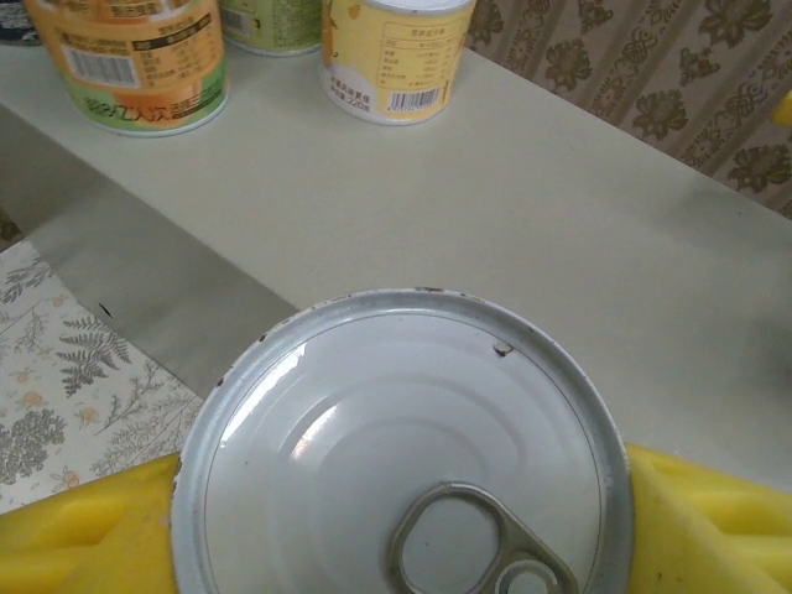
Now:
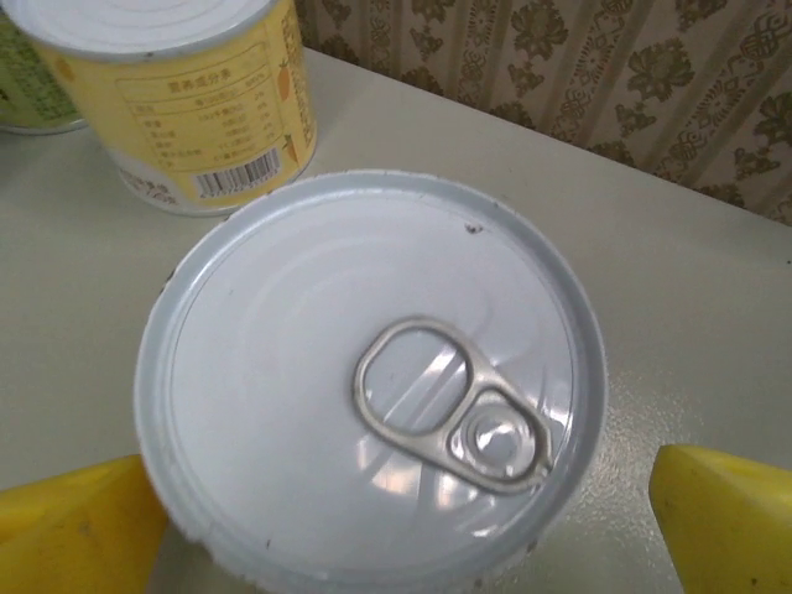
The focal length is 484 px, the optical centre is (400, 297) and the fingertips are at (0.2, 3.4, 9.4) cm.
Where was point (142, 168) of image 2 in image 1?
[361, 82]
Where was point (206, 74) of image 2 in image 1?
[433, 29]
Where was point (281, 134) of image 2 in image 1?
[446, 78]
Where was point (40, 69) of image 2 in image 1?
[292, 12]
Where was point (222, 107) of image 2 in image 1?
[430, 51]
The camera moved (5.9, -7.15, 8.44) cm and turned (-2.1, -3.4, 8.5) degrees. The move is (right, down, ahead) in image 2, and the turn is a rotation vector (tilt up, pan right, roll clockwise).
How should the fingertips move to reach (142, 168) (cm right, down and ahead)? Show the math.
In image 1: (361, 82)
Lens distortion: small
Corrected for the turn = (361, 82) rotated by (2.1, 3.4, -8.5) degrees = (356, 68)
Parallax in x = 356 - 142 = 214 px
Pixels from centre = 356 - 400 = -44 px
Depth = (focal length * move right - pixels from centre * move ahead) / parallax = (484 * 5.9 - (-44) * 8.44) / 214 = (2855.6 - (-371.36)) / 214 = 3226.96 / 214 = 15.1 cm
Right of the camera = (x - centre x) * depth / focal length = (142 - 400) * 15.1 / 484 = -8.0 cm
Down from the camera = (y - centre y) * depth / focal length = (168 - 297) * 15.1 / 484 = -4.0 cm
From the fingertips = (right, down, depth) - fingertips = (-8.0, -4.0, 15.1) - (0.2, 3.4, 9.4) = (-8.2, -7.4, 5.7) cm
Between the fingers? no
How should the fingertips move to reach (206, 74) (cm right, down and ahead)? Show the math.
In image 1: (433, 29)
Lens distortion: small
Corrected for the turn = (433, 29) rotated by (2.1, 3.4, -8.5) degrees = (420, 0)
Parallax in x = 420 - 206 = 214 px
Pixels from centre = 420 - 400 = 20 px
Depth = (focal length * move right - pixels from centre * move ahead) / parallax = (484 * 5.9 - 20 * 8.44) / 214 = (2855.6 - 168.8) / 214 = 2686.8 / 214 = 12.6 cm
Right of the camera = (x - centre x) * depth / focal length = (206 - 400) * 12.6 / 484 = -5.1 cm
Down from the camera = (y - centre y) * depth / focal length = (74 - 297) * 12.6 / 484 = -5.8 cm
From the fingertips = (right, down, depth) - fingertips = (-5.1, -5.8, 12.6) - (0.2, 3.4, 9.4) = (-5.3, -9.2, 3.2) cm
Between the fingers? no
